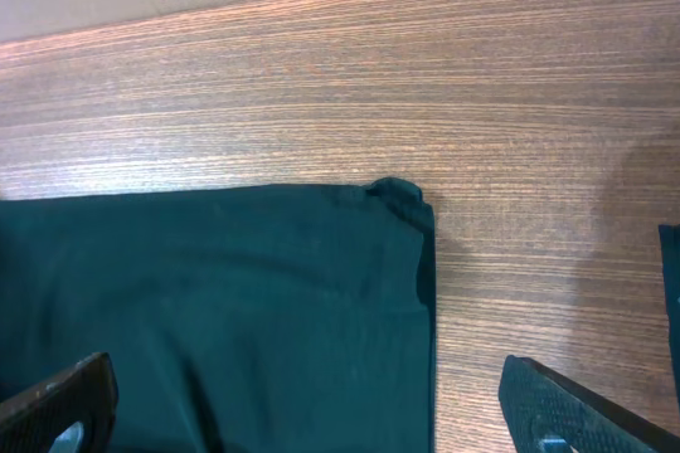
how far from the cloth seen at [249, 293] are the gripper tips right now 18.2 cm
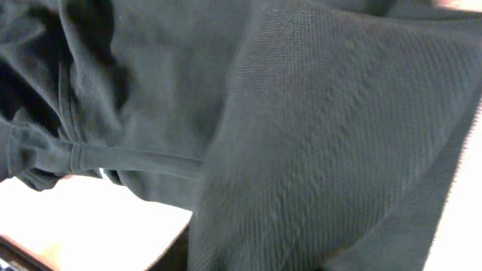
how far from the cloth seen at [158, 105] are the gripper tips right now 9.9 cm
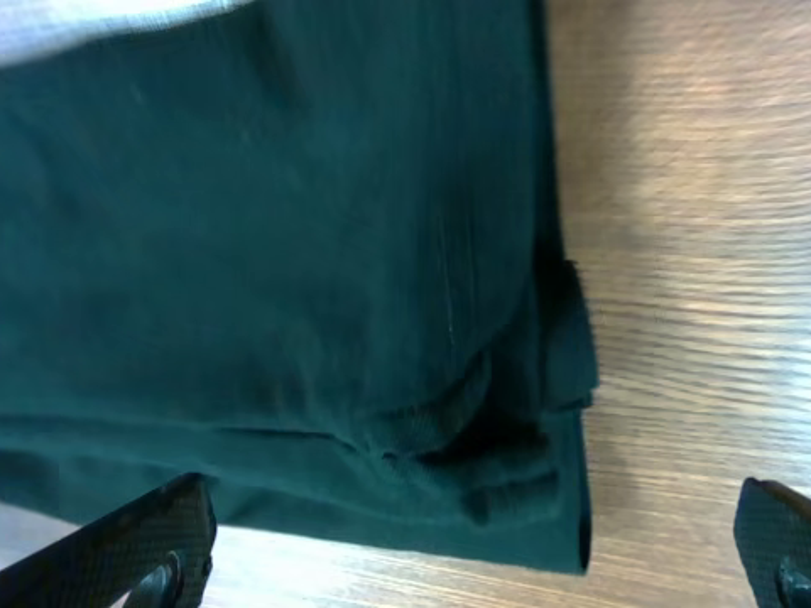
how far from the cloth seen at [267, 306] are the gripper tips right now 11.1 cm
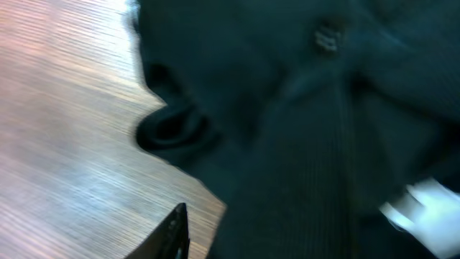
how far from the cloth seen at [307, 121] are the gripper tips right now 5.5 cm
